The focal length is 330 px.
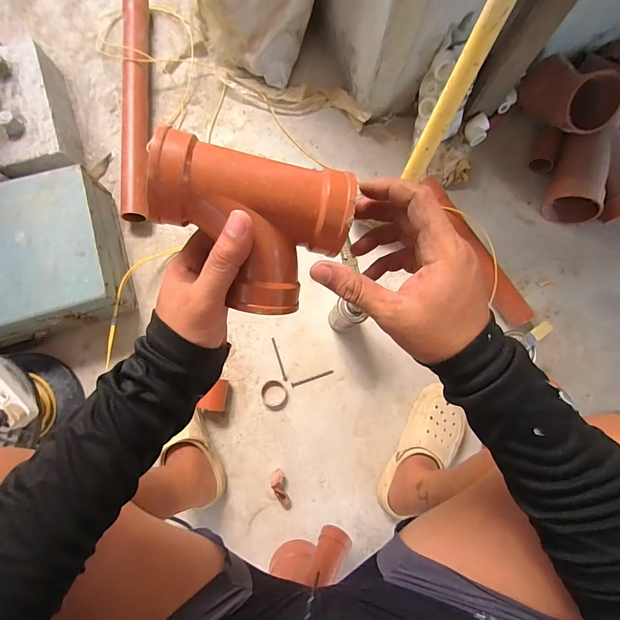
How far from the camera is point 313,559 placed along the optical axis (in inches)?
23.96

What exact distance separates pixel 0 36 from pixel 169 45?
0.409 meters

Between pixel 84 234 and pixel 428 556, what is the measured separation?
767 mm

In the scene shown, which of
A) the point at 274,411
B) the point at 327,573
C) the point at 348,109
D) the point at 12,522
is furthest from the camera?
the point at 348,109

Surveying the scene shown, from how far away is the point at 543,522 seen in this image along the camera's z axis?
0.237 m

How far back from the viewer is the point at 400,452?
2.234 ft

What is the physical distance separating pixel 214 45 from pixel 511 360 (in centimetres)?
98.2

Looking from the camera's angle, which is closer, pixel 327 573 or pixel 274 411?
pixel 327 573

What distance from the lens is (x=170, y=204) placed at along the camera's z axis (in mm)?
212

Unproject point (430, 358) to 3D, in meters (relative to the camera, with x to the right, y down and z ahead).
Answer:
(0.082, 0.033, 0.228)

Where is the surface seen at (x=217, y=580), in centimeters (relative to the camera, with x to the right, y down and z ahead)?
(-10.2, 30.0, 36.9)

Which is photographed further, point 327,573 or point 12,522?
point 327,573

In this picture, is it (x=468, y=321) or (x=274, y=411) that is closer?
(x=468, y=321)

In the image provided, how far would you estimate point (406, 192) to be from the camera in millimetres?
228

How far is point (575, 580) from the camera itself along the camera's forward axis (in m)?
0.236

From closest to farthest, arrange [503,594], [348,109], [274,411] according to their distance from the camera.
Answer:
1. [503,594]
2. [274,411]
3. [348,109]

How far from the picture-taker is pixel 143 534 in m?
0.351

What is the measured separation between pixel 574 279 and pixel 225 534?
100.1 cm

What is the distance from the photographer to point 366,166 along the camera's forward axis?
85.7cm

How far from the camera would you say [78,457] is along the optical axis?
0.214 meters

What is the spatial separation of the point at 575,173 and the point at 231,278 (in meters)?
0.942

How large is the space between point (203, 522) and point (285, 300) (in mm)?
682

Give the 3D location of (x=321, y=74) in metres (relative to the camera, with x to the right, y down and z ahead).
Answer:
(0.030, -0.621, 0.880)
